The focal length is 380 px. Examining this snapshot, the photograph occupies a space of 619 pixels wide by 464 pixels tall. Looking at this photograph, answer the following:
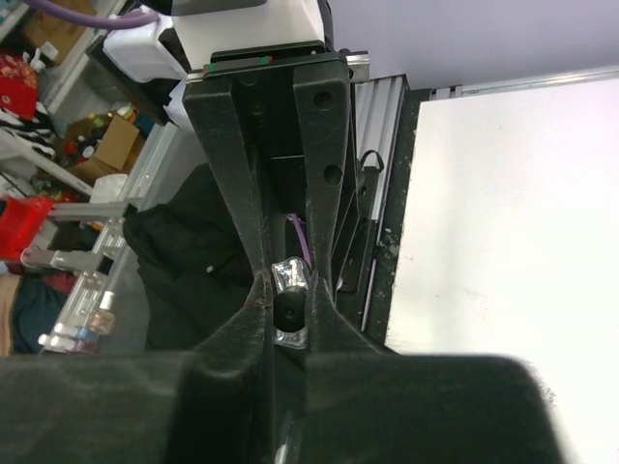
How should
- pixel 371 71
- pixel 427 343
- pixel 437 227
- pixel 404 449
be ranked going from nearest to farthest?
pixel 404 449, pixel 427 343, pixel 437 227, pixel 371 71

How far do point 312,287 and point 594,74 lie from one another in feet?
1.983

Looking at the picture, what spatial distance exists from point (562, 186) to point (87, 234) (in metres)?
0.861

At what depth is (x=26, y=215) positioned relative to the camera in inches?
32.26

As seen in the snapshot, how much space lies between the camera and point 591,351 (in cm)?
36.7

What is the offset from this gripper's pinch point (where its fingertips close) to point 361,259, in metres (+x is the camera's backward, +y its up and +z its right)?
(-0.366, -0.015, 0.073)

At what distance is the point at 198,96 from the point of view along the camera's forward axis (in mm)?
150

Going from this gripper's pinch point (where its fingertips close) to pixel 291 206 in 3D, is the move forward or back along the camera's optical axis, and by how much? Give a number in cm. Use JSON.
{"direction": "forward", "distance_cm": 5.8}

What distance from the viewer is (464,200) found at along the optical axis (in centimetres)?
49.5

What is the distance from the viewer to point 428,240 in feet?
1.607

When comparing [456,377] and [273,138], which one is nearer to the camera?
[456,377]

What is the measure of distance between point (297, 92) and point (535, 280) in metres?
0.385

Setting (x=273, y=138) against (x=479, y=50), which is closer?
(x=273, y=138)

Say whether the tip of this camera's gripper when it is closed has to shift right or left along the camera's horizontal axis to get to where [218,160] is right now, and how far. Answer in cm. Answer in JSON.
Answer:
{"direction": "left", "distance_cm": 3.5}

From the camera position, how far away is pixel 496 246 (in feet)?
1.482

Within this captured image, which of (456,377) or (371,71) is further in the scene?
(371,71)

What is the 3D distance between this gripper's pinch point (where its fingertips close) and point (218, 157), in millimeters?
65

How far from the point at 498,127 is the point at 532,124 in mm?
41

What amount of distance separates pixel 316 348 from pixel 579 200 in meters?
0.478

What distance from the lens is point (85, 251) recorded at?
778 mm

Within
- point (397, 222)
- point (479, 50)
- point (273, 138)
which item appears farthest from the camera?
point (479, 50)

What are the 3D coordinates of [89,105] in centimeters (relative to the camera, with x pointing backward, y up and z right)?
(-207.6, 70.9, -123.0)

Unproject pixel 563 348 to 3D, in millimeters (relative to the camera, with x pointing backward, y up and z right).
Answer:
(-378, -115, 253)

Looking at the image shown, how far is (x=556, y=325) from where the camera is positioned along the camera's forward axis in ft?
1.278

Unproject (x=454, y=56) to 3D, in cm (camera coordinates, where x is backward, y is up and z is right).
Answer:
(-58.5, 27.6, 22.1)

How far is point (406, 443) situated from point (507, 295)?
44.8 cm

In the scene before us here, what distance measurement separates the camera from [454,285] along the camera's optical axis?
45.1cm
